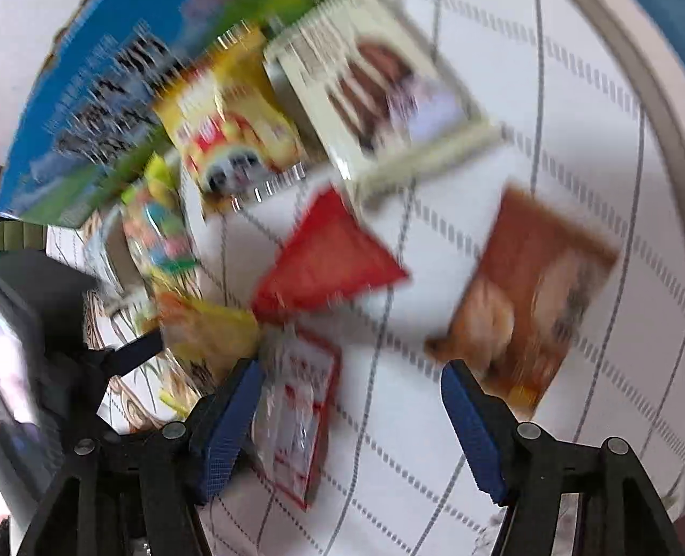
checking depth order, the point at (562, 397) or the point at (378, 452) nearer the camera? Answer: Of the two, the point at (562, 397) and the point at (378, 452), the one nearest the camera is the point at (562, 397).
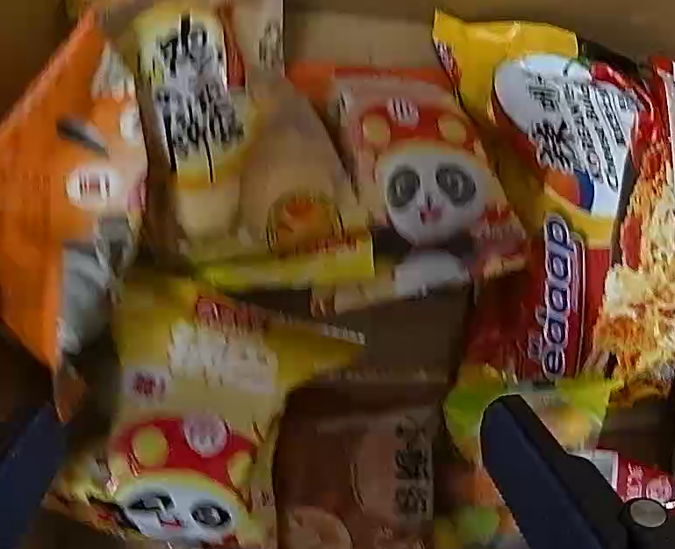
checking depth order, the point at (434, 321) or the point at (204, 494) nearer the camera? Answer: Of the two, the point at (434, 321) and the point at (204, 494), the one nearest the camera is the point at (204, 494).
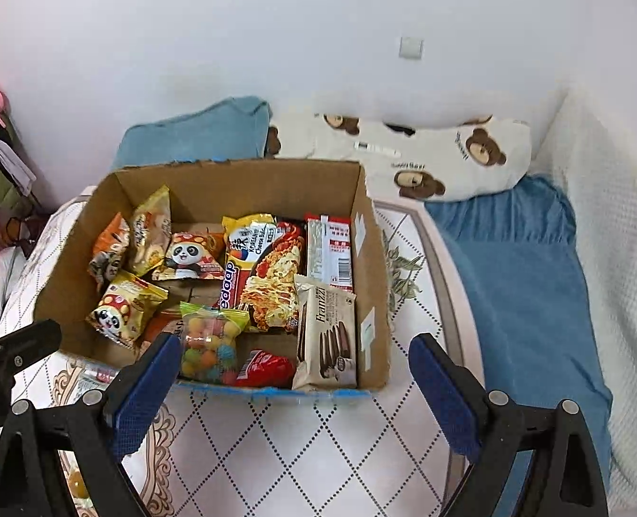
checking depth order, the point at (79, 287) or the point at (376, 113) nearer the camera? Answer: Of the two, the point at (79, 287) and the point at (376, 113), the one nearest the camera is the point at (79, 287).
